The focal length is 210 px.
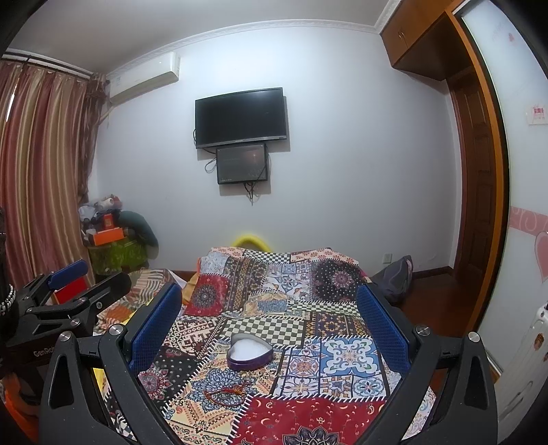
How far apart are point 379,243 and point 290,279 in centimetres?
114.5

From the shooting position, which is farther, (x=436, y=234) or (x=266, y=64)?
(x=436, y=234)

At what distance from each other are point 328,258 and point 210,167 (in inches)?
47.07

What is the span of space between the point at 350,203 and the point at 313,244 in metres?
0.45

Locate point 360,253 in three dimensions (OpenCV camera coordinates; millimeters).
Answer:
(789, 228, 1670)

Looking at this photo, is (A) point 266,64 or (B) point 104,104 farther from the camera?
(B) point 104,104

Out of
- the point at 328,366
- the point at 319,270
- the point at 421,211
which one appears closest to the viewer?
the point at 328,366

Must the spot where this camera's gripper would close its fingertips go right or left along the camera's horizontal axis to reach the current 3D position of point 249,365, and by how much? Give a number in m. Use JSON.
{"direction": "left", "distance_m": 0.037}

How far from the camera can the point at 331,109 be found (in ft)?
4.74

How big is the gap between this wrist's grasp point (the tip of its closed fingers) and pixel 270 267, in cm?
87.5

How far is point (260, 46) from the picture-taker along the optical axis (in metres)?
1.36

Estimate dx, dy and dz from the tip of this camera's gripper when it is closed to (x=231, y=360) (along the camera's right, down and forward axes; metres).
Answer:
(-0.073, 0.235, 0.231)

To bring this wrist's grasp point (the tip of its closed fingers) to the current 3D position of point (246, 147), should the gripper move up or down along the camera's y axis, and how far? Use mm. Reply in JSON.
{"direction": "up", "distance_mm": 631}

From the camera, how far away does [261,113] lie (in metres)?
1.44

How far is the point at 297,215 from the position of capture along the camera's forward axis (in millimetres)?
1655

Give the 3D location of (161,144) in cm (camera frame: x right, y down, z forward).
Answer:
(-94.4, -72.9, 163.1)

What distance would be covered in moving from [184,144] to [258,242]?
1.04 meters

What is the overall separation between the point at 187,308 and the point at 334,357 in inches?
24.17

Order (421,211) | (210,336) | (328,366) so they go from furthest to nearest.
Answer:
(421,211) → (210,336) → (328,366)

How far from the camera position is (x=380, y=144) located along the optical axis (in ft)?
4.78

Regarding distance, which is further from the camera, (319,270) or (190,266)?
(190,266)

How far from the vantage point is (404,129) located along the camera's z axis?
1.40 meters

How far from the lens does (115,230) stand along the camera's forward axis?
4.568 feet

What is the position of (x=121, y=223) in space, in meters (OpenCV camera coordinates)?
(-1.228, -0.028, 1.474)

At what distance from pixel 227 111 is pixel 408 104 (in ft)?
5.19

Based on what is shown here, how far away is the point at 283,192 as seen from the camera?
64.06 inches

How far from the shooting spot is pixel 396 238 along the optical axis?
1.61 metres
